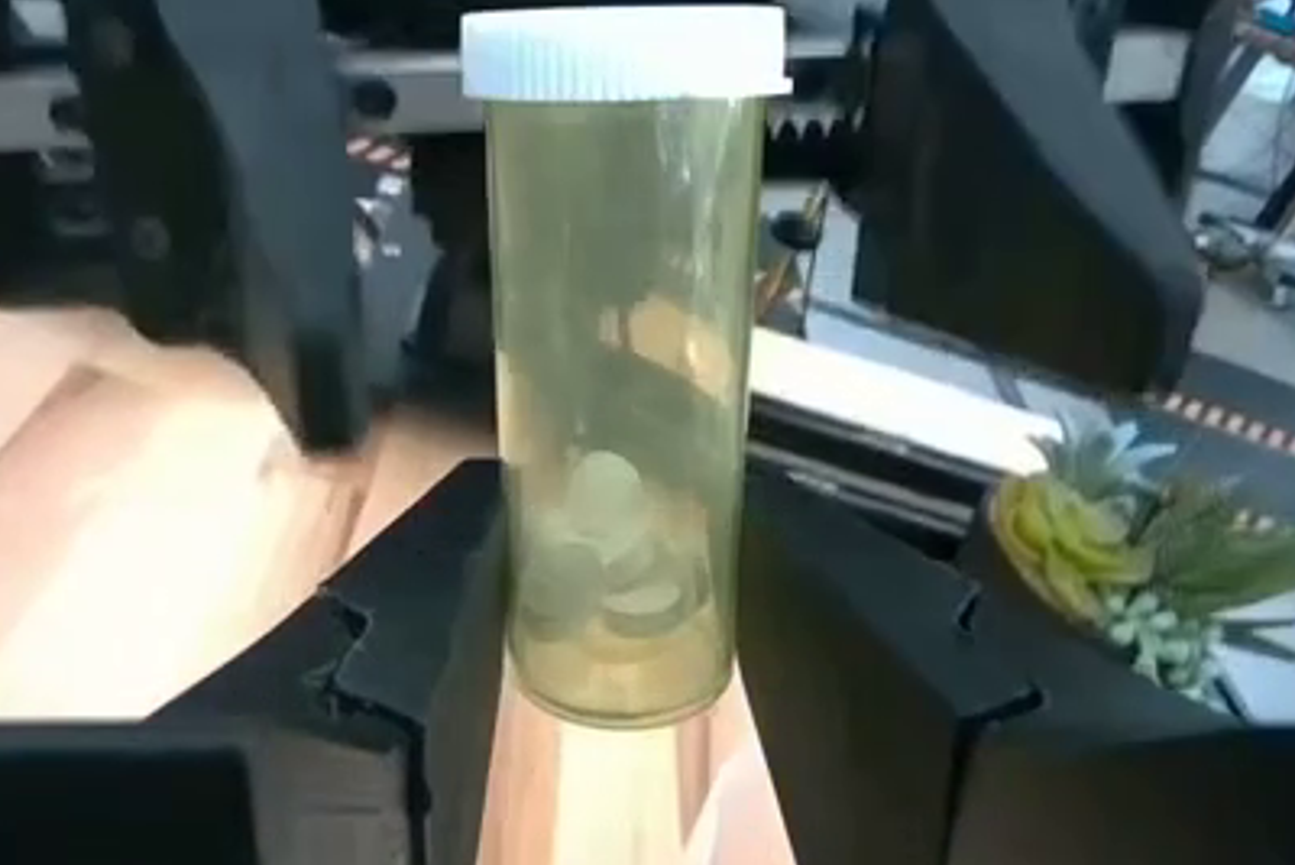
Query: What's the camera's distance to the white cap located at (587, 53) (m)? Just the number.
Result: 0.078
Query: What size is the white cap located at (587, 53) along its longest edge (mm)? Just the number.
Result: 25
